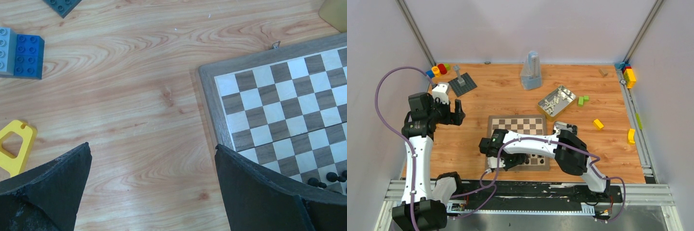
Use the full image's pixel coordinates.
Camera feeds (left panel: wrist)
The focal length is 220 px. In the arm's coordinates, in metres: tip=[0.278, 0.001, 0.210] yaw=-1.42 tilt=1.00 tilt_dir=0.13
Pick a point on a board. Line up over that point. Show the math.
Board: at (289, 101)
Spot straight below the gripper: (148, 146)
Offset right in the image ≈ 0.225 m
Offset up in the image ≈ 0.074 m
Image right, in the arm's axes = (cos(yaw), sin(yaw)) = (cos(-1.42), sin(-1.42)) = (0.150, -0.989)
Image up, in the arm's axes = (-sin(yaw), cos(yaw)) = (0.989, 0.150)
Move = offset right · image right + offset up · image up = 0.225 · (0.150, -0.989) + 0.074 · (0.989, 0.150) = (0.107, -0.211) m
Goal = tip + move = (0.278, 0.001) + (0.107, -0.211) = (0.385, -0.210) m
Distance to move = √(0.107² + (-0.211)²) = 0.237 m
Lined up before the move (within 0.02 m)? 0.237 ≥ 0.02, so no
